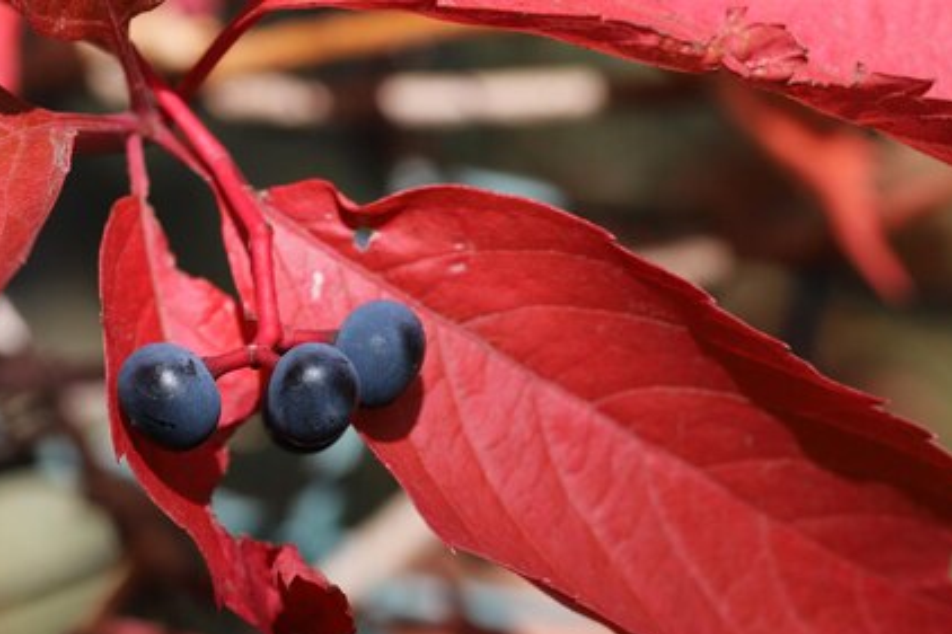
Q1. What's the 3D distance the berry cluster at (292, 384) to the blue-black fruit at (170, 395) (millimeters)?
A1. It comes to 7 mm.

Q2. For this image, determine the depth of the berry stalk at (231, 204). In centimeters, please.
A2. The berry stalk at (231, 204) sits about 16.2 cm away.

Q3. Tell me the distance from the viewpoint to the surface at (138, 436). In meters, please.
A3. It's roughly 0.156 m from the lens.

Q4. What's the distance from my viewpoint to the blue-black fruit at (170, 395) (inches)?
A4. I'd estimate 5.9 in.

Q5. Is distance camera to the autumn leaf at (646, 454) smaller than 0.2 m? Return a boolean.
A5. True

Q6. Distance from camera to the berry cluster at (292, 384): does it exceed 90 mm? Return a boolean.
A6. True

